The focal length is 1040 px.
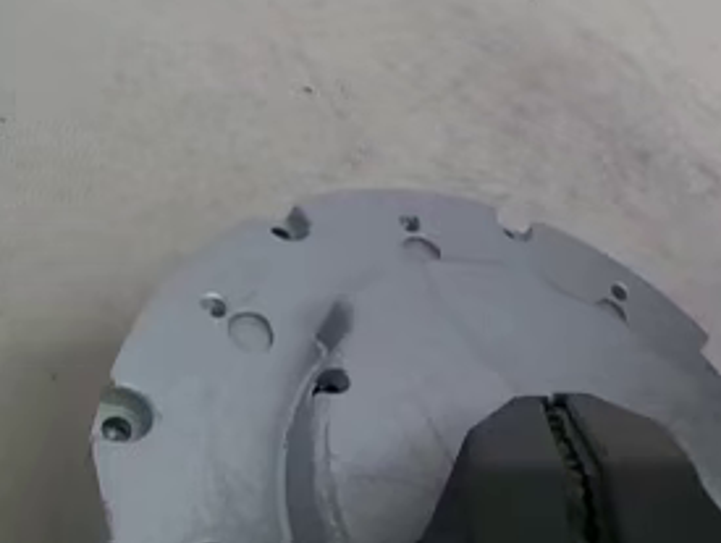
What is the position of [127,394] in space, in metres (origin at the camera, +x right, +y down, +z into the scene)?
(-0.022, 0.012, 0.101)

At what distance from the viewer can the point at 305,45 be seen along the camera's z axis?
0.20 m

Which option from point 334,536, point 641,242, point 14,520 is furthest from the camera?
point 641,242

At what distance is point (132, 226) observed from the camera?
0.15 meters

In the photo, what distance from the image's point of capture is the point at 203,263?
0.12 metres

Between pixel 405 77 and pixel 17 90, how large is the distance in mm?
77

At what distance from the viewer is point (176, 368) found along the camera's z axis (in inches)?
4.09

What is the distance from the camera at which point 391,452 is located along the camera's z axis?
102 millimetres

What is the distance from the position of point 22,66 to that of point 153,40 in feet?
0.08

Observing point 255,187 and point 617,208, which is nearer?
point 255,187

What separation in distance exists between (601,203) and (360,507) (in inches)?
5.06

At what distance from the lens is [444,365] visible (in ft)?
0.37

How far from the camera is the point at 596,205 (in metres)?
0.21

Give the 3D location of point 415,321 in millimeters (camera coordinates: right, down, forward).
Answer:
(7, 6, 117)

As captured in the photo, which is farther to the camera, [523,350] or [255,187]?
[255,187]

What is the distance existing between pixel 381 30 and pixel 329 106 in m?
0.03

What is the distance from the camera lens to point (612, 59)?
24.7cm

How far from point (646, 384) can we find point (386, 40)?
0.352 feet

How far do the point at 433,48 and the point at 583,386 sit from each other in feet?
0.37

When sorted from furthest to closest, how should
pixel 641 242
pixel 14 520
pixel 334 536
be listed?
pixel 641 242
pixel 14 520
pixel 334 536

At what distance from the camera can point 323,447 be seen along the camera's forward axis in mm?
101

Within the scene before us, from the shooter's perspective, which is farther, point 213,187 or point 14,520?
point 213,187

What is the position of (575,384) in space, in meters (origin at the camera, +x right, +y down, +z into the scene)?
(0.026, 0.014, 0.120)
